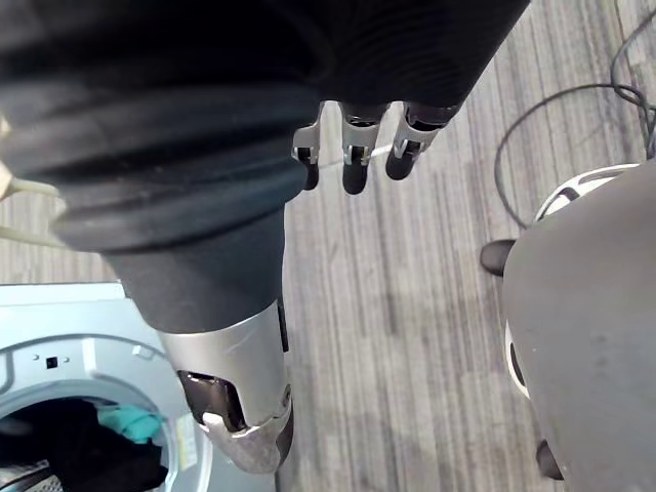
Q1. From where this photo was taken, how far away is pixel column 156, row 260? Roughly is fine.
A1. 56 mm

Q2. How far from the camera would you say pixel column 313, row 468 is? Roughly is fine.
A2. 751 mm

Q3. How far into the scene is pixel column 420, row 251, counting from the camera? Roughly is fine.
A3. 646 mm

Q4. Work out how far pixel column 644, row 408 is from the camera's viewpoint. Roughly is fine.
A4. 126 mm

Q5. Say the depth of pixel column 412, row 47. Roughly is fine.
A5. 62 mm

